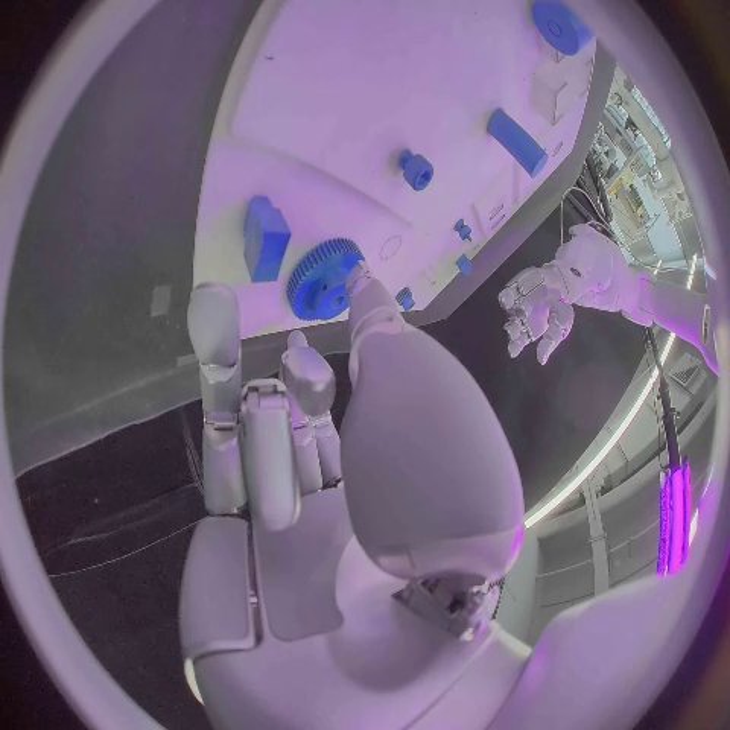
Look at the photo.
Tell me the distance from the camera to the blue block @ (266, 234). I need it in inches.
2.6
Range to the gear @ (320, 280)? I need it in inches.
5.0
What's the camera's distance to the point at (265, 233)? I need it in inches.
2.5
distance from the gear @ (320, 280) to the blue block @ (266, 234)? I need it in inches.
2.4
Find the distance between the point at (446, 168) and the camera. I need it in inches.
4.2
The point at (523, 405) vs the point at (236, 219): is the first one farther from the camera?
Yes
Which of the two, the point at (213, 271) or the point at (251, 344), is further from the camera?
point at (251, 344)
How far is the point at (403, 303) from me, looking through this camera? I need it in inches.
10.1
